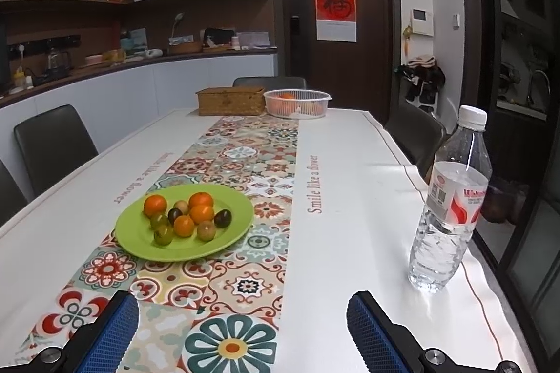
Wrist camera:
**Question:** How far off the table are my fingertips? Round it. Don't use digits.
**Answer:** Seventeen centimetres.

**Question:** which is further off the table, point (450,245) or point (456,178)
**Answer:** Point (456,178).

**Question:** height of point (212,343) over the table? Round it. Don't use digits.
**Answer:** Zero centimetres.

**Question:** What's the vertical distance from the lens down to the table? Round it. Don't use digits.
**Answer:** Twenty-six centimetres.

